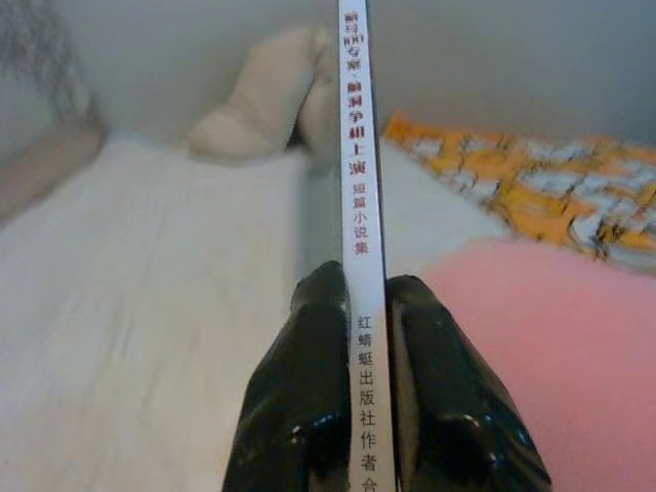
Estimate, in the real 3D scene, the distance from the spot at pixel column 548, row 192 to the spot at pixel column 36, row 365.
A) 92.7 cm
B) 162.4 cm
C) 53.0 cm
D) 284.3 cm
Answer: A)
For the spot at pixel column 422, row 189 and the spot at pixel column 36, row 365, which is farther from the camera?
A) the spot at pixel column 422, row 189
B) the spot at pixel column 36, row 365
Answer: A)
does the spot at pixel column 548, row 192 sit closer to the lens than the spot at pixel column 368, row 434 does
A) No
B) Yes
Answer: A)
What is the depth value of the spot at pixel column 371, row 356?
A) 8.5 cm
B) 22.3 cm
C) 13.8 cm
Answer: A)
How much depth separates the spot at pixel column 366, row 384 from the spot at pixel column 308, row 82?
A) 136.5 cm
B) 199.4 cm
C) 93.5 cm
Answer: C)
